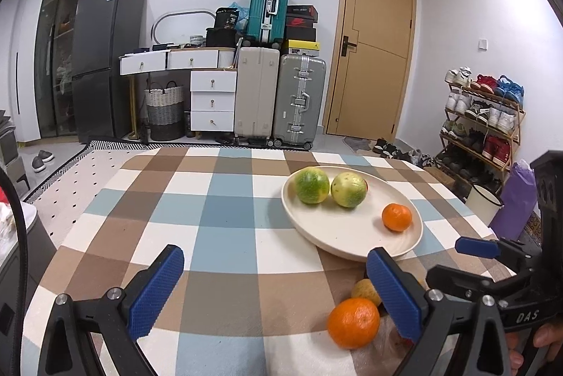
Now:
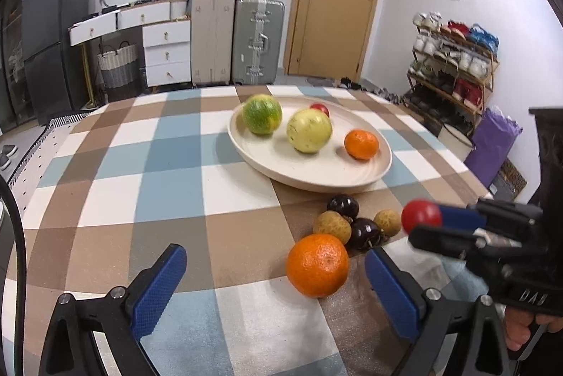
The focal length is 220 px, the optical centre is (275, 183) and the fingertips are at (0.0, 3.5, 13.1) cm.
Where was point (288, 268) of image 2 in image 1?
[329, 325]
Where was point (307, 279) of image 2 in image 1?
[345, 334]
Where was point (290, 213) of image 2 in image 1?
[332, 278]
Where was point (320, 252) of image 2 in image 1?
[358, 312]
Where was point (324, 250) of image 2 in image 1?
[361, 311]
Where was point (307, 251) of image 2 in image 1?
[348, 311]
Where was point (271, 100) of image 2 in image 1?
[321, 173]
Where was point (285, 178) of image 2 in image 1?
[330, 247]
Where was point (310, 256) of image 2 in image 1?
[349, 316]
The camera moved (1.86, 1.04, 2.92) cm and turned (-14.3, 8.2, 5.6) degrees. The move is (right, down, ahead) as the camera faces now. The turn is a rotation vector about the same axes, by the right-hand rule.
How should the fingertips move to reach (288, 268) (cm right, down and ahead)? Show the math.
In image 1: (329, 325)
Lens distortion: too large to triangulate
Depth ≈ 12.7 cm
Right of the camera ≈ 0.8 cm
Down from the camera ≈ 5.2 cm
From the fingertips = (right, down, depth) - fingertips = (0.8, 5.2, 12.7) - (0.0, 3.5, 13.1) = (0.8, 1.7, -0.4) cm
Is that point where the fingertips would close? maybe
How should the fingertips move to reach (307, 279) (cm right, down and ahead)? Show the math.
In image 1: (345, 334)
Lens distortion: too large to triangulate
Depth ≈ 11.6 cm
Right of the camera ≈ 1.8 cm
Down from the camera ≈ 5.5 cm
From the fingertips = (right, down, depth) - fingertips = (1.8, 5.5, 11.6) - (0.0, 3.5, 13.1) = (1.8, 2.0, -1.5) cm
Is that point where the fingertips would close? maybe
